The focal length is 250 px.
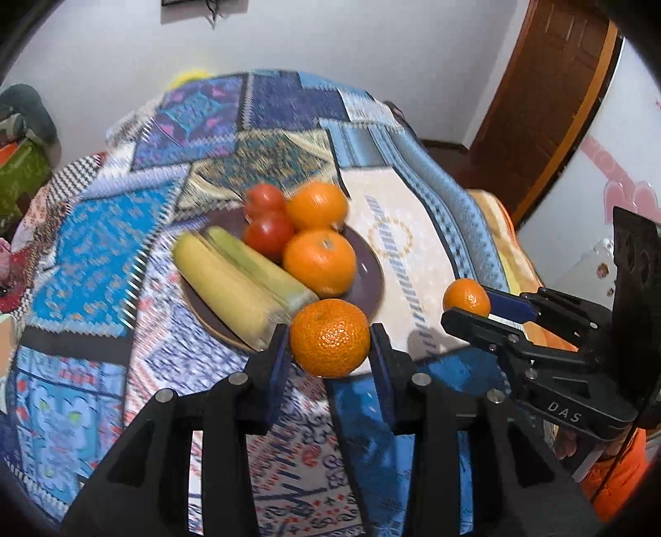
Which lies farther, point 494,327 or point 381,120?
point 381,120

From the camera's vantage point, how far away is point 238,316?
152 millimetres

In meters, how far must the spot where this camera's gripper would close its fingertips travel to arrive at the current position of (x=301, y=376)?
0.076

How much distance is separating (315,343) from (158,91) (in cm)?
140.1

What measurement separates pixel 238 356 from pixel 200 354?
3.1cm

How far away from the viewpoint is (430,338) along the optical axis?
0.227 m

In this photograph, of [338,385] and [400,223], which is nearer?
[338,385]

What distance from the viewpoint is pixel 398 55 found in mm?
1093

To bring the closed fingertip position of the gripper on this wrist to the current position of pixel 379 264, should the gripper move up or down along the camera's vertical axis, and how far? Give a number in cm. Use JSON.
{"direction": "up", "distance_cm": 3.7}

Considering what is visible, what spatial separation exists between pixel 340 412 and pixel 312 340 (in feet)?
0.342

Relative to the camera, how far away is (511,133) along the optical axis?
55.23 inches

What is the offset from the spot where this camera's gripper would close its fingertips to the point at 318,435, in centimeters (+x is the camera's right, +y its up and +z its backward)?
(-0.9, -8.6, -2.3)

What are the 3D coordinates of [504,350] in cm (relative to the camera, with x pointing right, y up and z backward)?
(8.9, -4.3, -10.4)

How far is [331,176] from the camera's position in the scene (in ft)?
1.194

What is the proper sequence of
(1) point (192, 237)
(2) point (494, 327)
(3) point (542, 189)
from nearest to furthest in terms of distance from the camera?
1. (2) point (494, 327)
2. (1) point (192, 237)
3. (3) point (542, 189)

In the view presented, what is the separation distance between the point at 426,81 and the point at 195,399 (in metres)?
1.911

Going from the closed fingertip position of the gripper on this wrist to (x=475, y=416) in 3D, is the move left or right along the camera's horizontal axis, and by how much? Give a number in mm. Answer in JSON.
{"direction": "right", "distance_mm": 44}

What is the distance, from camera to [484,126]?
161.8 centimetres

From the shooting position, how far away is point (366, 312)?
8.49 inches

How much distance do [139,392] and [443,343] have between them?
0.277 meters

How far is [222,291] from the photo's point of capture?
15.8 centimetres

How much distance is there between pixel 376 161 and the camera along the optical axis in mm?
396

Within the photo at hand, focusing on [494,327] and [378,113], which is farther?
[378,113]

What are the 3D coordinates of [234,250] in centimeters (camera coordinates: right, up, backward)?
(-8.0, 1.3, -19.8)

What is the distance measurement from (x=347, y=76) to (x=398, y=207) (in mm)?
1304

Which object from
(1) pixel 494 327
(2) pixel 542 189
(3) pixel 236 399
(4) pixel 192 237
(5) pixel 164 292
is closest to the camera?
(3) pixel 236 399

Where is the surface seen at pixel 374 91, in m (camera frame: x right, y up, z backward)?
(0.266, 1.079, -1.287)
